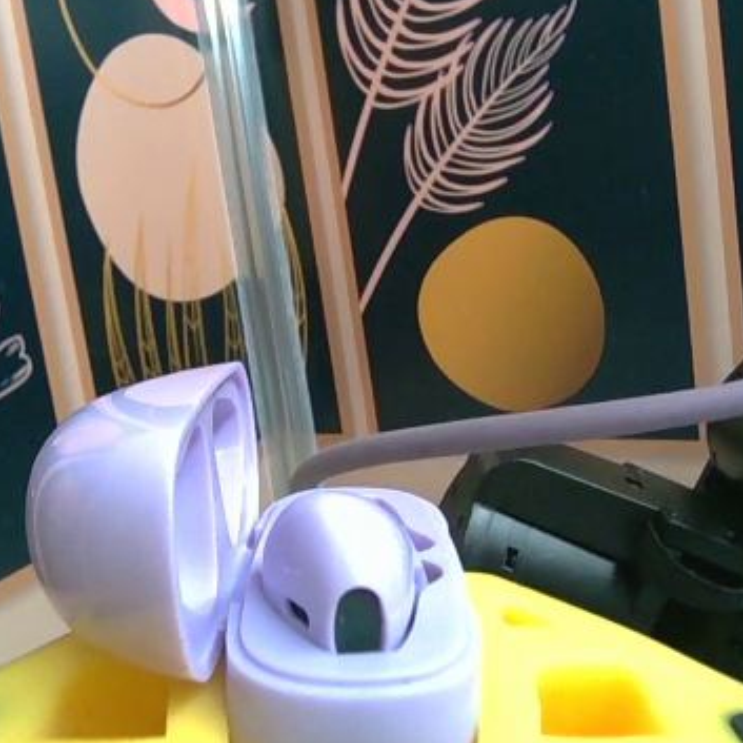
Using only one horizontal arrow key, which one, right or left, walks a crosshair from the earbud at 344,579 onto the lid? Left
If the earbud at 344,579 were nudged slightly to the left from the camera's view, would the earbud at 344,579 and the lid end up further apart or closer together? Closer together
